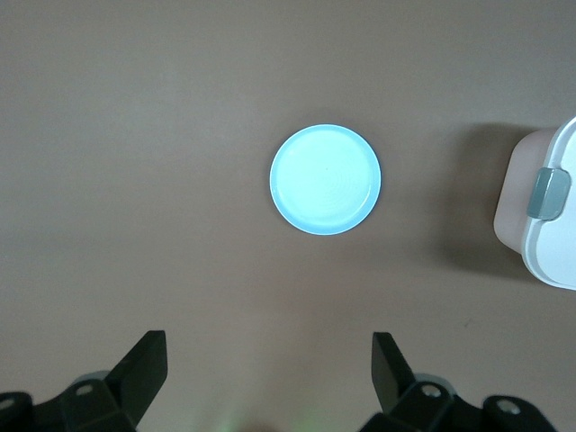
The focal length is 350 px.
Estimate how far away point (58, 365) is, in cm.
70.4
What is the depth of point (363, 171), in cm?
58.9
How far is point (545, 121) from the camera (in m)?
0.56
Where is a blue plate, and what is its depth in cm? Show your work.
Pixel: (326, 178)
Edges: (269, 180), (381, 180)
Apparent span = 381 - 269 = 112 px
Physical span ≈ 18.8 cm
Distance = focal length * physical span / apparent span = 350 * 18.8 / 112 = 58.8 cm
